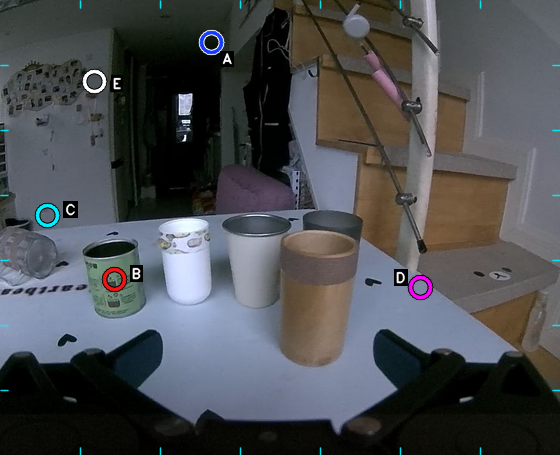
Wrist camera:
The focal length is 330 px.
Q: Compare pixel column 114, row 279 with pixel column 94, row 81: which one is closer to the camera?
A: Pixel column 114, row 279.
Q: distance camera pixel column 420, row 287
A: 0.45 metres.
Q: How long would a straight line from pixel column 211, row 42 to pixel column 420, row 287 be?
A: 3.40 metres.
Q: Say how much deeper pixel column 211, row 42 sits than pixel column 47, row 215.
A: 0.56 metres.
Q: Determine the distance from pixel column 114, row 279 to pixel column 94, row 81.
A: 2.74 metres.
